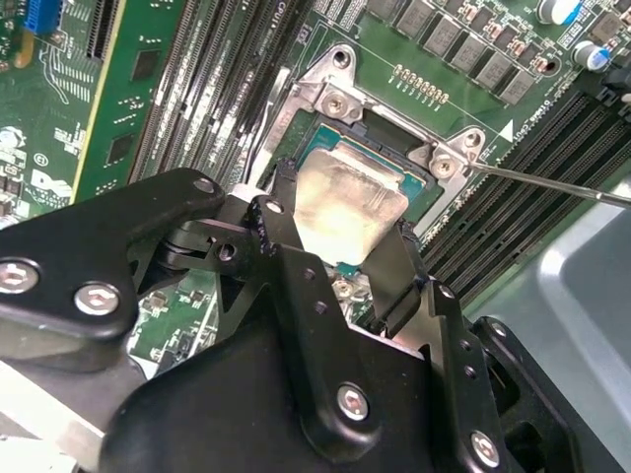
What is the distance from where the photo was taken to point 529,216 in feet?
0.52

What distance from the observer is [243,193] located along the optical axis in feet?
0.40

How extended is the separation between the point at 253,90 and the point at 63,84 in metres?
0.07

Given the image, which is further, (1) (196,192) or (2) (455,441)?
(1) (196,192)

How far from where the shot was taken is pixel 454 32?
0.12m

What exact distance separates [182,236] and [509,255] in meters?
0.14

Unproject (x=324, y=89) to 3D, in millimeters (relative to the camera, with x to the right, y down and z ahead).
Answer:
(4, -48, 128)

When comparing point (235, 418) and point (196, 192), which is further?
point (196, 192)

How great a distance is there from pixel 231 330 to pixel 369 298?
10.2 centimetres

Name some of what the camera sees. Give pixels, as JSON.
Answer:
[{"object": "thin wire lever", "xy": [553, 183]}]

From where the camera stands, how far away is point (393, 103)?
0.442ft

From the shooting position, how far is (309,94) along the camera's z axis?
5.20 inches

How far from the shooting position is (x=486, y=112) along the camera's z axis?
136 millimetres

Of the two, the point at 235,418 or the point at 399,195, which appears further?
the point at 399,195

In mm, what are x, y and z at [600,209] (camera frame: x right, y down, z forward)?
(117, -10, 157)

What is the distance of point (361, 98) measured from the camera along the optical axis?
0.426 ft

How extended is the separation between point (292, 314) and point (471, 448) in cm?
3.8

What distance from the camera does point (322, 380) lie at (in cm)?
6.3
